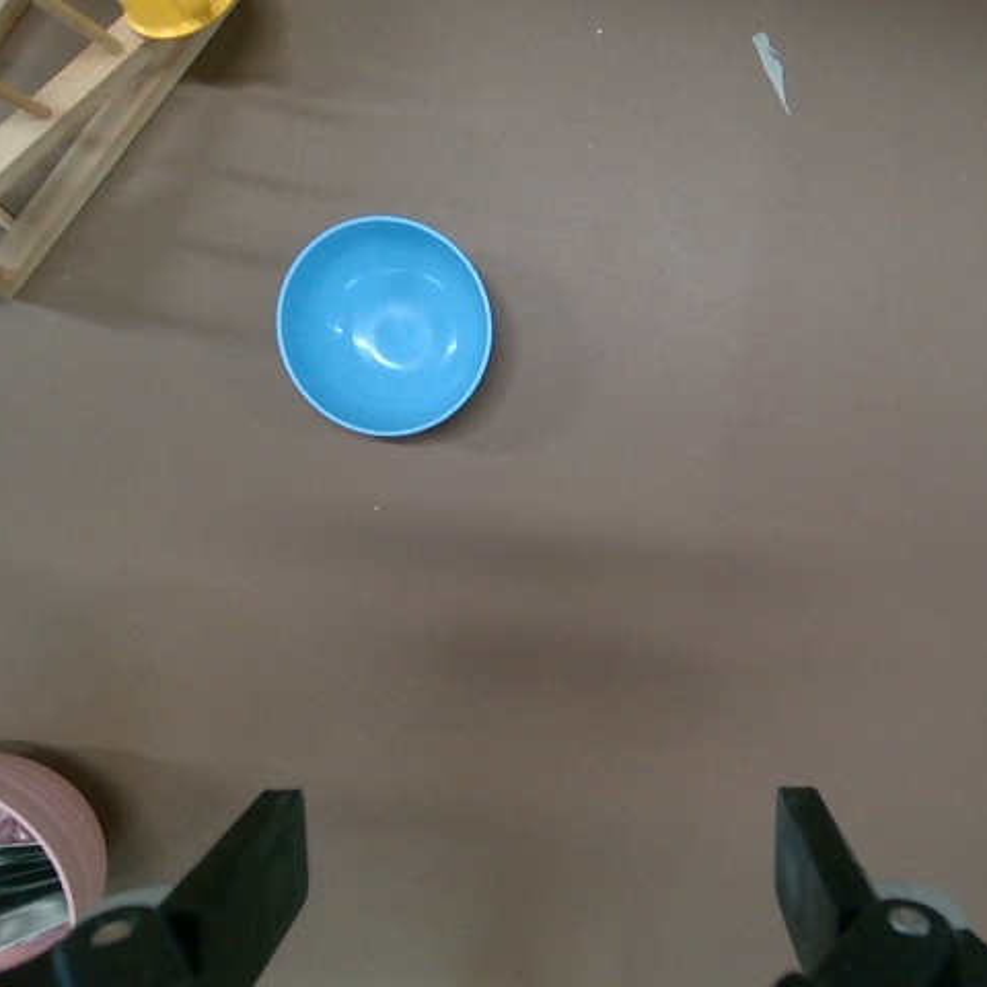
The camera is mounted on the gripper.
Prompt: How does the arm need to move the fingertips, in the gripper frame, to reach the blue bowl @ (385, 313)? Tell me briefly.
Response: Move 13.0 centimeters to the left, 15.5 centimeters up and 38.0 centimeters forward.

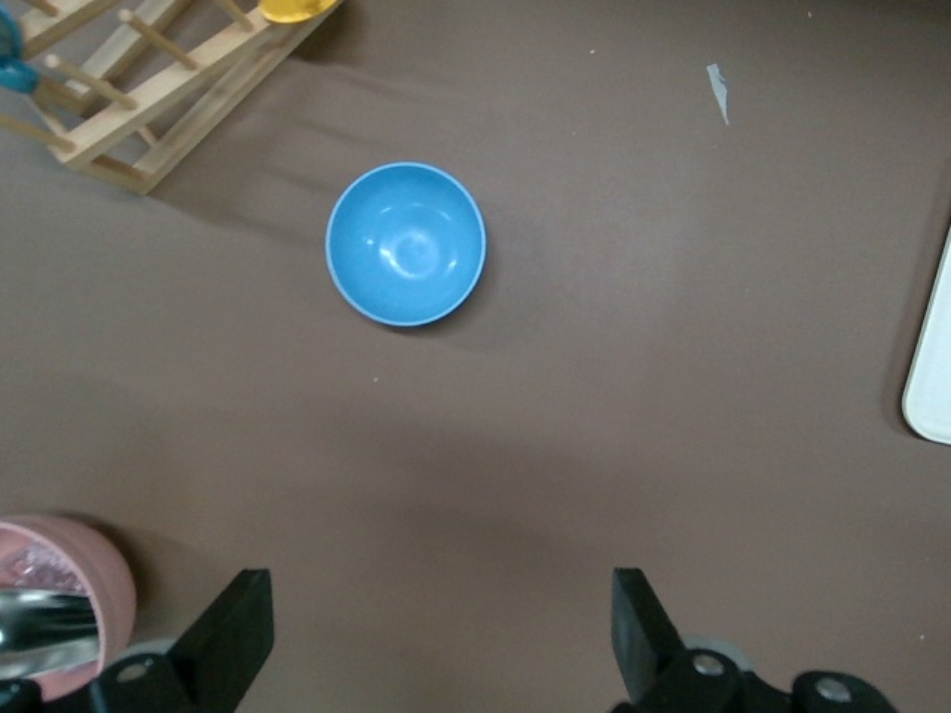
Prompt: How does the arm need to move the fingertips, in the gripper frame, to reach the blue bowl @ (407, 229)? Tell me briefly.
Response: Move 5.5 centimeters to the left, 15.0 centimeters up and 36.3 centimeters forward.

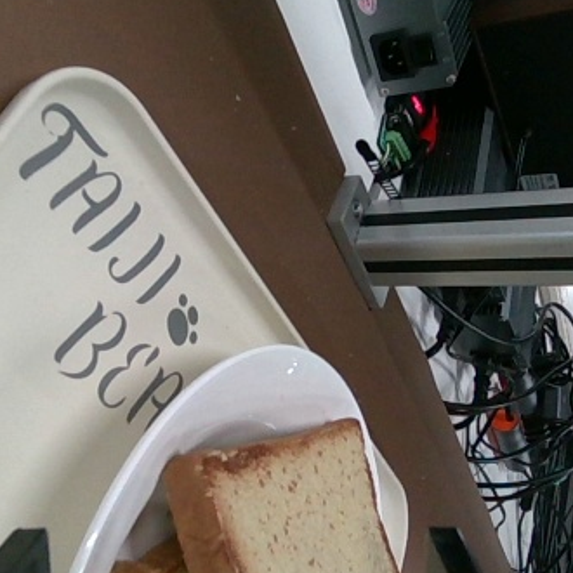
Prompt: How does the arm need to move the fingertips, in the gripper frame, to reach the plate @ (273, 391)? Tell me briefly.
Response: Move 0.7 centimeters to the right, 1.4 centimeters up and 10.2 centimeters forward.

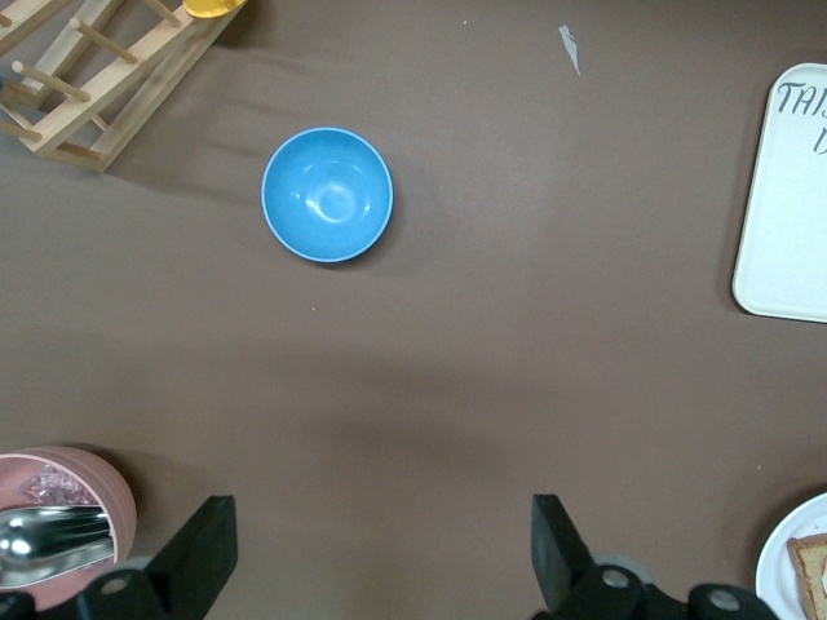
Prompt: How does the arm need to move the fingertips, in the gripper frame, to reach the blue bowl @ (326, 186)? Tell me briefly.
Response: Move 9.0 centimeters to the left, 16.8 centimeters up and 39.4 centimeters forward.

